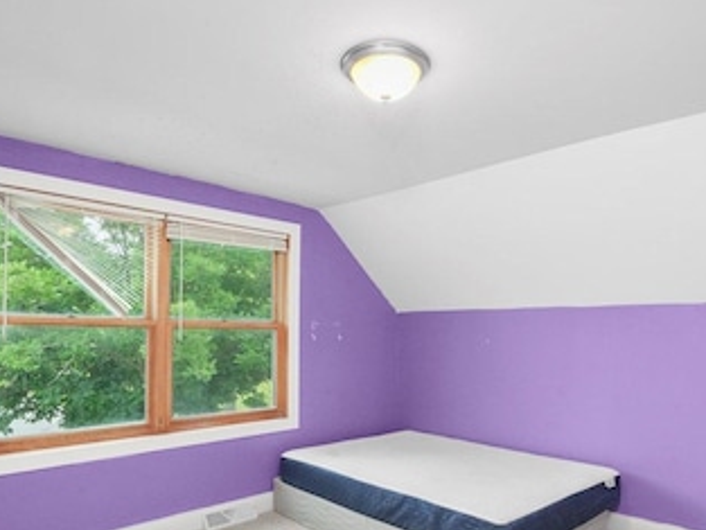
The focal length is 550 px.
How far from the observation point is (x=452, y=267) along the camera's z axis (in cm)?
416

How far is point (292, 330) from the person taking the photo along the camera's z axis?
13.6 feet

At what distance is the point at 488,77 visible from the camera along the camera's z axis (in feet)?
7.44

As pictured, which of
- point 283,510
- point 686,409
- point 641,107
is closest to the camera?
point 641,107

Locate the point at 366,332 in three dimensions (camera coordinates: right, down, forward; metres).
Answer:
(0.14, 0.62, 4.69)

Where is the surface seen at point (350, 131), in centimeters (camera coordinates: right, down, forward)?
(0, -65, 289)

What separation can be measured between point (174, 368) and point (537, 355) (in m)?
2.55

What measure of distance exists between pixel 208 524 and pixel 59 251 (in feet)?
6.27

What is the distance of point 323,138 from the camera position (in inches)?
118

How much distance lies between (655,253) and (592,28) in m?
1.74

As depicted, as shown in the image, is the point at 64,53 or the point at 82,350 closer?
the point at 64,53

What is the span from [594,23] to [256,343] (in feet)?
10.2

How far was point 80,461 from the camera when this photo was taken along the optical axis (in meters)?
3.07

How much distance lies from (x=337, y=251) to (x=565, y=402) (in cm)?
212

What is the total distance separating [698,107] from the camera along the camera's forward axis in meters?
2.40

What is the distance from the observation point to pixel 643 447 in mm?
3281

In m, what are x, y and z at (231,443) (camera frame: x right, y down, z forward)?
(-0.82, 1.25, 3.70)

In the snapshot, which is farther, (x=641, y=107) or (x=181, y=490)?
(x=181, y=490)

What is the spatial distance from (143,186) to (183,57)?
4.94ft

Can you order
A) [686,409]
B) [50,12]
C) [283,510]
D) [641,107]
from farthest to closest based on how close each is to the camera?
[283,510] > [686,409] > [641,107] > [50,12]

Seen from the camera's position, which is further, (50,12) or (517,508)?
(517,508)

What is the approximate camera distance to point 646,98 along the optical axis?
92.5 inches

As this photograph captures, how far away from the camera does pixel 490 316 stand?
4.26m
